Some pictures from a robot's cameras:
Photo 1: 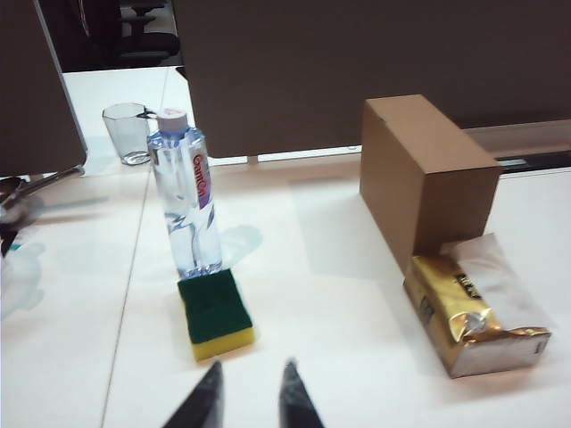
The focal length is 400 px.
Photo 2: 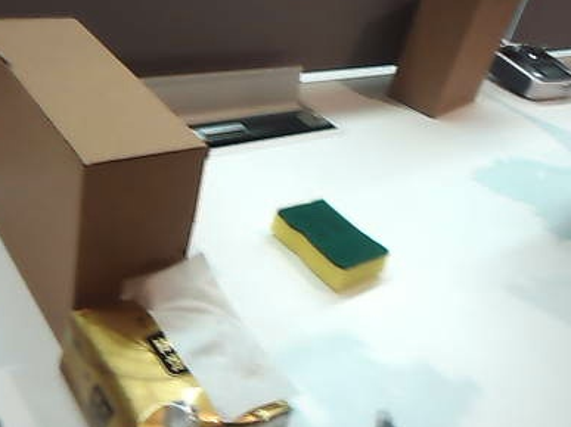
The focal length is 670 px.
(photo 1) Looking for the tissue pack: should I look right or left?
right
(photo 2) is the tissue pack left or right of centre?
left
